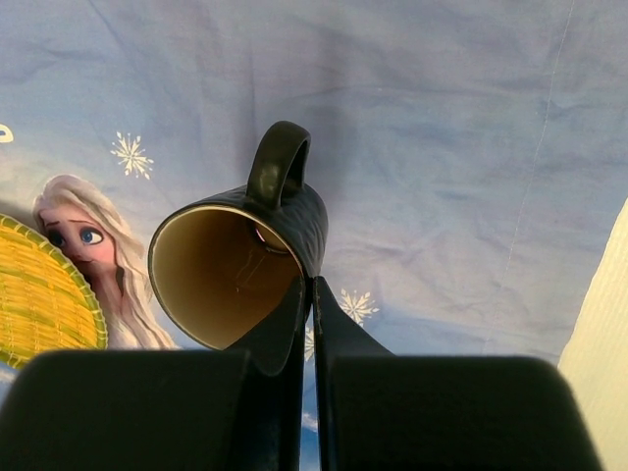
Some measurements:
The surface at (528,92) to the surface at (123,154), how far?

24.7 cm.

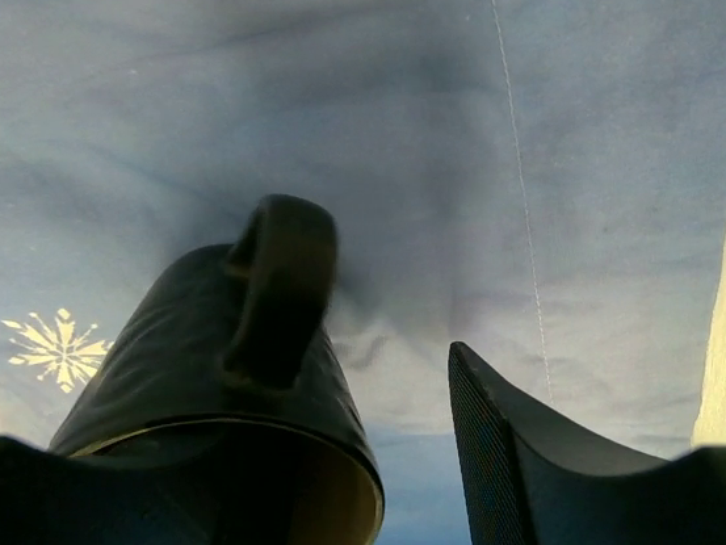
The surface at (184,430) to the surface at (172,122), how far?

8.2 cm.

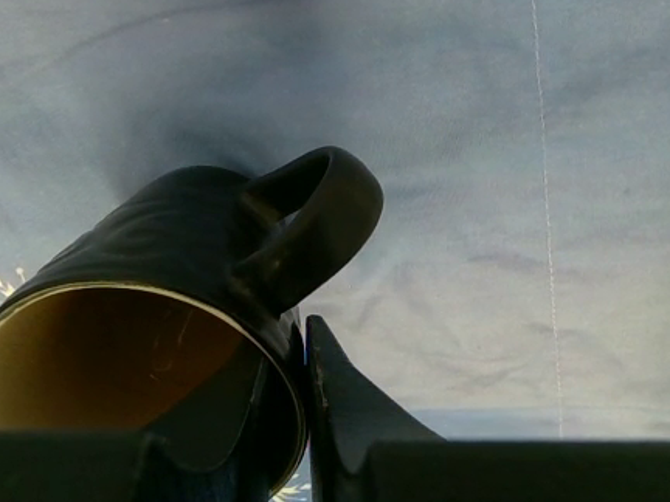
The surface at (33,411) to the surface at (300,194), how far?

7.7 cm.

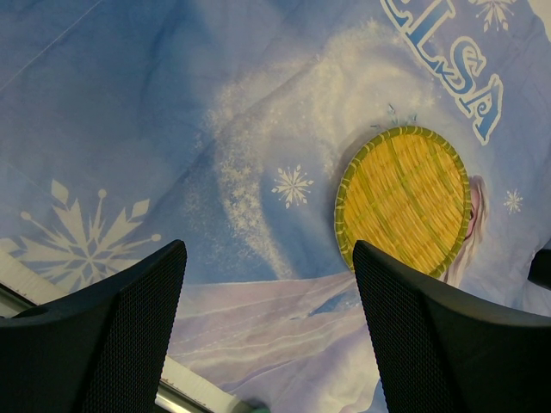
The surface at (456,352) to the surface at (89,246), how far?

27.2 cm.

